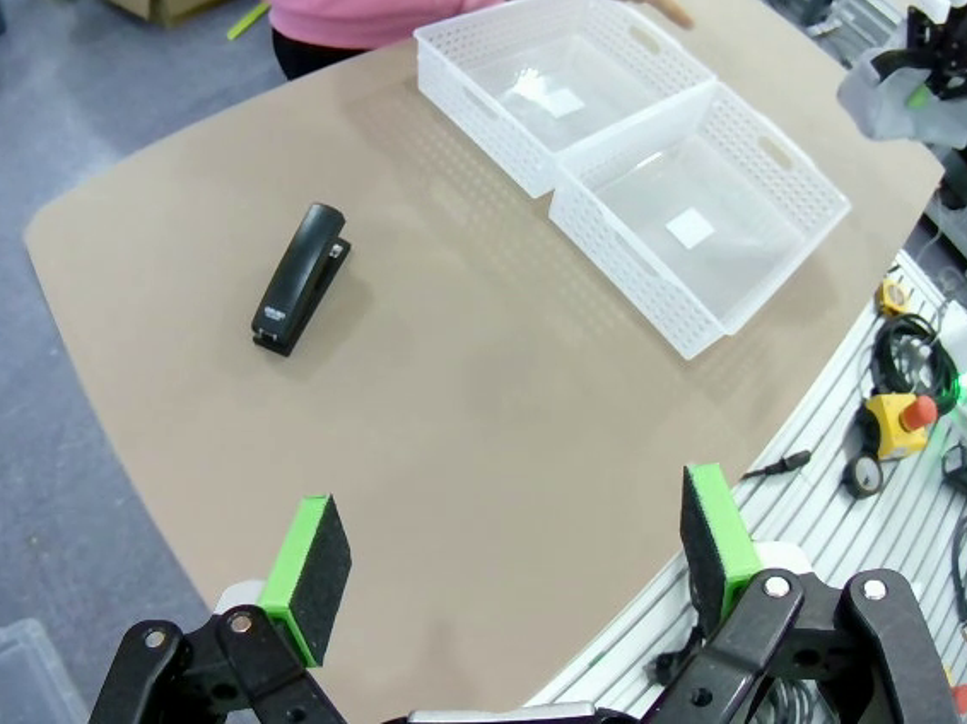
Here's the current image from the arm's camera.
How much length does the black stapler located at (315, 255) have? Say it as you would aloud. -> Twelve centimetres.
